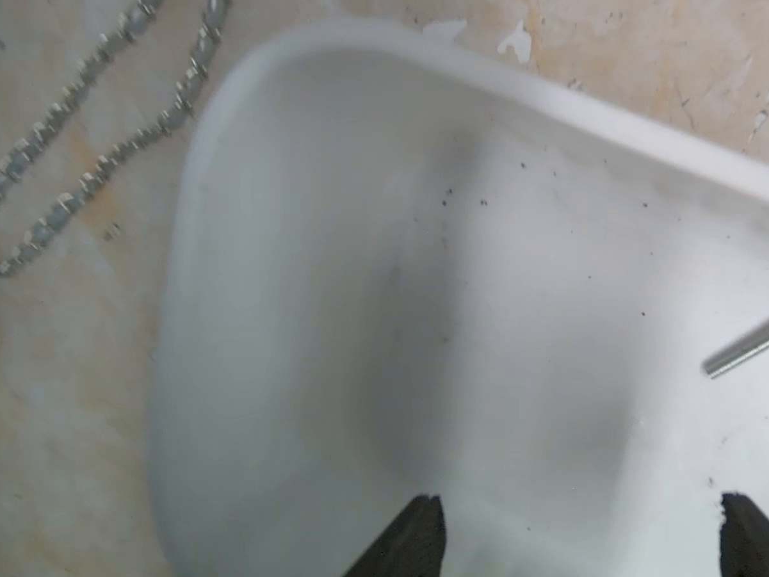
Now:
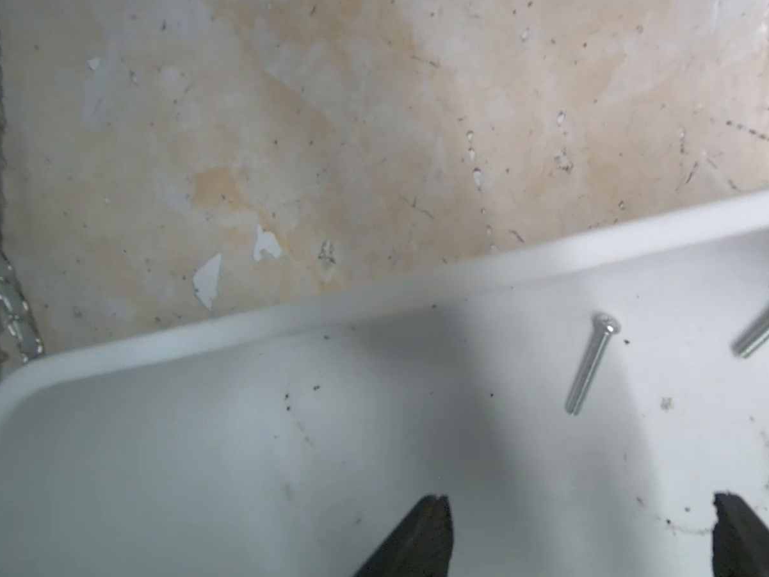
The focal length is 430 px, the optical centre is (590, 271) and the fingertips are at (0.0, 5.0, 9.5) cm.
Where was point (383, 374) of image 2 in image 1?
[559, 234]
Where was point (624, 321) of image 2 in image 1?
out of view
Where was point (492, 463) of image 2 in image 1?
[604, 371]
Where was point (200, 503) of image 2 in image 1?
[332, 236]
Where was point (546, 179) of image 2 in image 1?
out of view
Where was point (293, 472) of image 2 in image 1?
[410, 261]
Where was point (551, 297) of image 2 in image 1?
[755, 268]
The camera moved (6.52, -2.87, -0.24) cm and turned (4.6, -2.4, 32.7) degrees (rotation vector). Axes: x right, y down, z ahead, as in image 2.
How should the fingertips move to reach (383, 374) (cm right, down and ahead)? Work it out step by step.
Match in image 1: (559, 234)
Lens distortion: small
Without the rotation = (559, 234) rotated by (-4.6, 2.4, -32.7) degrees = (571, 284)
Shift in x = 571 - 383 = 188 px
Pixels from centre = 571 - 590 = -19 px
Depth = (focal length * move right - pixels from centre * move ahead) / shift = (430 * 6.52 - (-19) * (-0.24)) / 188 = (2803.6 - 4.56) / 188 = 2799.04 / 188 = 14.9 cm
Right of the camera: about -7.2 cm
Down from the camera: about 3.3 cm
Offset = (right, down, depth) - fingertips = (-7.2, 3.3, 14.9) - (0.0, 5.0, 9.5) = (-7.2, -1.7, 5.4) cm
Between the fingers? no
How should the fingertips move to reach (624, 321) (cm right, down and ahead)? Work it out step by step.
Match in image 1: out of view, so can't triangulate
Depth: about 13.6 cm
Right of the camera = (x - centre x) * depth / focal length = (624 - 590) * 13.6 / 430 = 1.1 cm
Down from the camera = (y - centre y) * depth / focal length = (321 - 271) * 13.6 / 430 = 1.6 cm
Offset = (right, down, depth) - fingertips = (1.1, 1.6, 13.6) - (0.0, 5.0, 9.5) = (1.1, -3.4, 4.1) cm
Between the fingers? no
